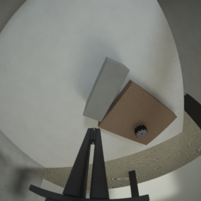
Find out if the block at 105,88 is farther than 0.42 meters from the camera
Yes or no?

no

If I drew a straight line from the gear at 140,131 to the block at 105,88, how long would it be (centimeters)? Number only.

21

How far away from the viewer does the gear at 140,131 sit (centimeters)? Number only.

32

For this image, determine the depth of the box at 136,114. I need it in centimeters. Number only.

31

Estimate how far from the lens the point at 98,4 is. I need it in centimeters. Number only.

18

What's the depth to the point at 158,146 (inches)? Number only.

62

